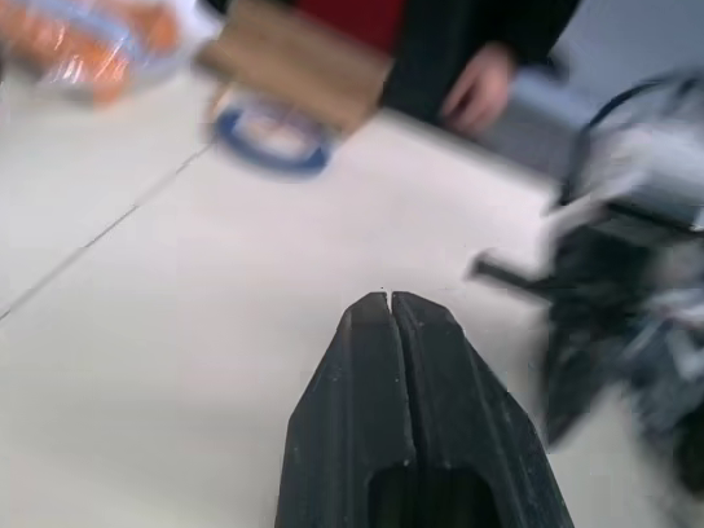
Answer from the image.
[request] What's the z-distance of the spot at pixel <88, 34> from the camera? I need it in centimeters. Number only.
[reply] 42.2
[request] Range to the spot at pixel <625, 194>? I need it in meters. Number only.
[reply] 0.198
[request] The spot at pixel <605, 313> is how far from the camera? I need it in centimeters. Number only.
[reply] 23.2
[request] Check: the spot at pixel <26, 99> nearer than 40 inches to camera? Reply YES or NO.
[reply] YES
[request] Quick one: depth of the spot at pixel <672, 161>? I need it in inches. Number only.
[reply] 7.4
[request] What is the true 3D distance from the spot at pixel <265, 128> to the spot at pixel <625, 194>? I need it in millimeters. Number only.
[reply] 382
